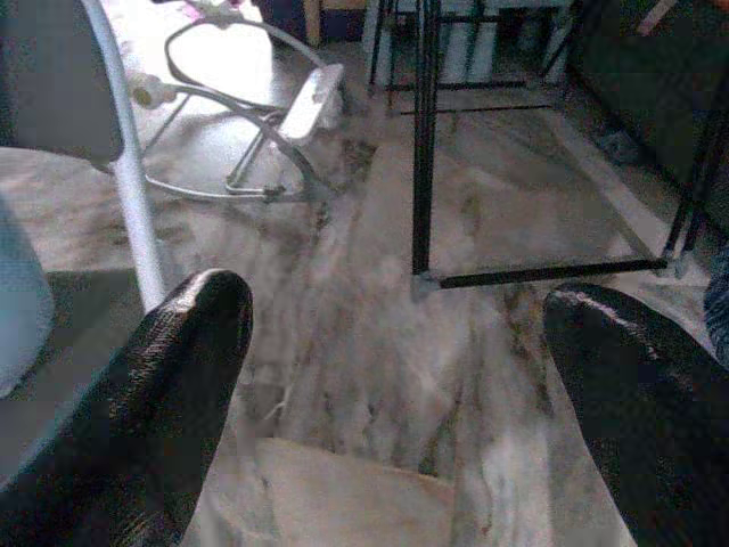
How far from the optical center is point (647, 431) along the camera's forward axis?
0.071m

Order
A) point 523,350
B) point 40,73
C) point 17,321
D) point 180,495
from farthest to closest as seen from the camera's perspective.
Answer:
point 523,350 → point 17,321 → point 40,73 → point 180,495

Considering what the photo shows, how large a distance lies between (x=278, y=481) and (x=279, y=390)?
0.501 ft

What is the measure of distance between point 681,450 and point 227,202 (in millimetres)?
1111

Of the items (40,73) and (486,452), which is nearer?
(40,73)

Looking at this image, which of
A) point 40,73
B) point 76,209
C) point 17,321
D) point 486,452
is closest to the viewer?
point 40,73

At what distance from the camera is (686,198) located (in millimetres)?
924

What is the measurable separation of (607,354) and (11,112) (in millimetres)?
380

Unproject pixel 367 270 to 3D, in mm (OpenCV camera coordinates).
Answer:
(-5, -3, 987)

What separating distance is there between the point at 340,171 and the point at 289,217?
0.203 m

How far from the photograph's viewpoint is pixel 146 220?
359 millimetres

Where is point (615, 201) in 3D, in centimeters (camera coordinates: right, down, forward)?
(62.6, -18.1, 117.3)

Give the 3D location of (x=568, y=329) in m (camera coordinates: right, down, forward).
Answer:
(0.038, 0.011, 0.087)

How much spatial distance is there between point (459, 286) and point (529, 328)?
16.1 centimetres

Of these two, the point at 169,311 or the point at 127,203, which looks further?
the point at 127,203

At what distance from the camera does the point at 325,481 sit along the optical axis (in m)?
0.723

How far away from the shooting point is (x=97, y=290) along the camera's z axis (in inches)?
18.15

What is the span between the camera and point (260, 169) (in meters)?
1.173

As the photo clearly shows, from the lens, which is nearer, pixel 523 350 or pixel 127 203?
pixel 127 203

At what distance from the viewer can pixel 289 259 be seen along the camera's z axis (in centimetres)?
99.4

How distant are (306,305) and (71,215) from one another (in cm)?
58.7

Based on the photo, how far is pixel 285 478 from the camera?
2.368ft

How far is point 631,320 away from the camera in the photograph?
0.072 meters
